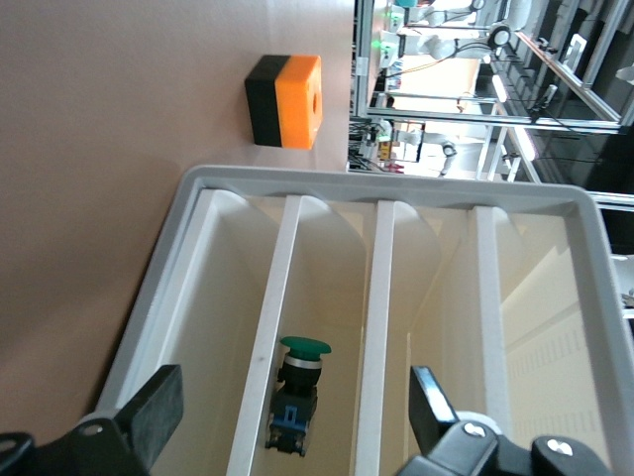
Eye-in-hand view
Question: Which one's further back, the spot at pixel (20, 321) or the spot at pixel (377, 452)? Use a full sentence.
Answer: Measured from the camera, the farther of the spot at pixel (20, 321) and the spot at pixel (377, 452) is the spot at pixel (377, 452).

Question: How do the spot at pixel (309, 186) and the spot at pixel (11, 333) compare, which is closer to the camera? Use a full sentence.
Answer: In the comparison between the spot at pixel (309, 186) and the spot at pixel (11, 333), the closer to the camera is the spot at pixel (11, 333).

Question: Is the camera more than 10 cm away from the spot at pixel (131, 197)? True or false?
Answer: True

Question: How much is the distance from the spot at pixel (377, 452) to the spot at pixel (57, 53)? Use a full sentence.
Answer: Measured point to point, the spot at pixel (377, 452) and the spot at pixel (57, 53) are 24.6 cm apart.

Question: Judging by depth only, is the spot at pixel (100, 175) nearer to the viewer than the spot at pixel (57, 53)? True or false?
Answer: False

